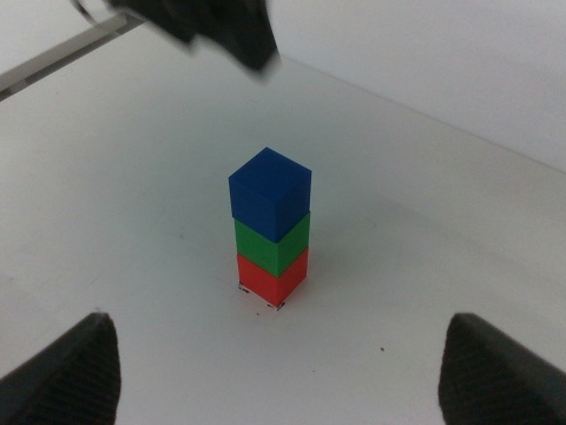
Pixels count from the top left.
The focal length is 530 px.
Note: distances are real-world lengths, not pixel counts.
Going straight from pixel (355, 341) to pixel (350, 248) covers 11.2 cm.
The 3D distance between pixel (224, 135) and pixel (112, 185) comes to 16.3 cm.
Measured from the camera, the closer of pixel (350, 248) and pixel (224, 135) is pixel (350, 248).
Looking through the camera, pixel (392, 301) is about 53.4 cm away.
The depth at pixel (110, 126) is 70.3 cm.
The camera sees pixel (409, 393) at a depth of 46.9 cm.
